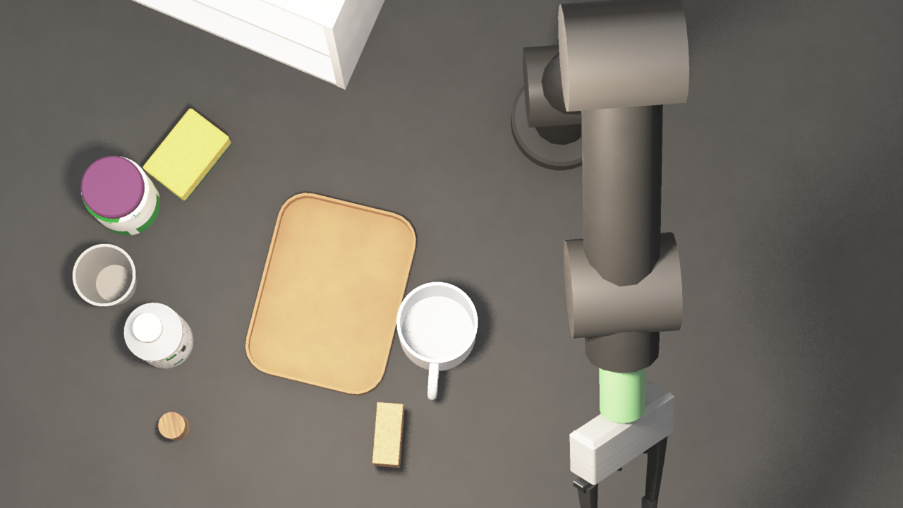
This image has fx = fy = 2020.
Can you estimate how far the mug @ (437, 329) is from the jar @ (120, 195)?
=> 0.4 m.
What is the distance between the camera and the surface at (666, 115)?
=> 2.3 m.
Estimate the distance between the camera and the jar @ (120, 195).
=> 2.2 m.
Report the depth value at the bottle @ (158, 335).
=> 2.1 m.
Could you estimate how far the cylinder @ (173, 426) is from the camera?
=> 2.2 m.
